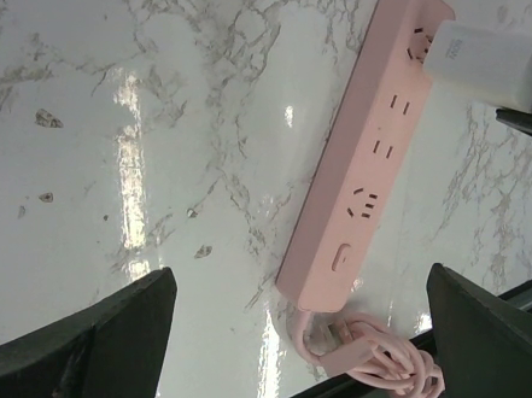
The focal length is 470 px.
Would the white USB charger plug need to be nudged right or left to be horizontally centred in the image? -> Left.
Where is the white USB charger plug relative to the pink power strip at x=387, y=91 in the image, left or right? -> Right.
